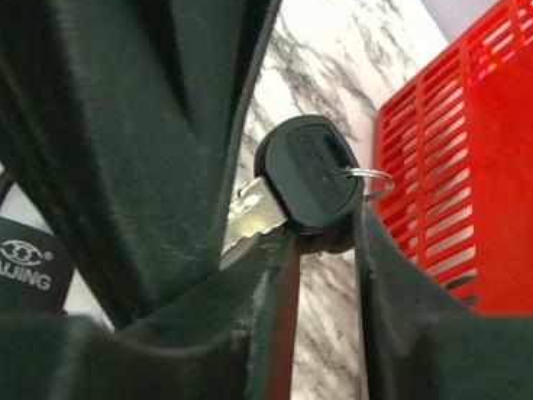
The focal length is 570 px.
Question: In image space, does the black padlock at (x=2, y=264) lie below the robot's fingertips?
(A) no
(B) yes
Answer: (B) yes

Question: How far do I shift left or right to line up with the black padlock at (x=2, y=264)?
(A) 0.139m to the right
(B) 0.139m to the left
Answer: (B) 0.139m to the left

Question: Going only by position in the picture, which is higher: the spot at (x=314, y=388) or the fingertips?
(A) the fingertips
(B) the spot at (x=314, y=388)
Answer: (A) the fingertips

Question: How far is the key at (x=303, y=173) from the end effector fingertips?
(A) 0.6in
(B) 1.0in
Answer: (B) 1.0in

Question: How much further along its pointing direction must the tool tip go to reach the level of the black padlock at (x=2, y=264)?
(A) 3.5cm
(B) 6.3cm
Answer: (A) 3.5cm

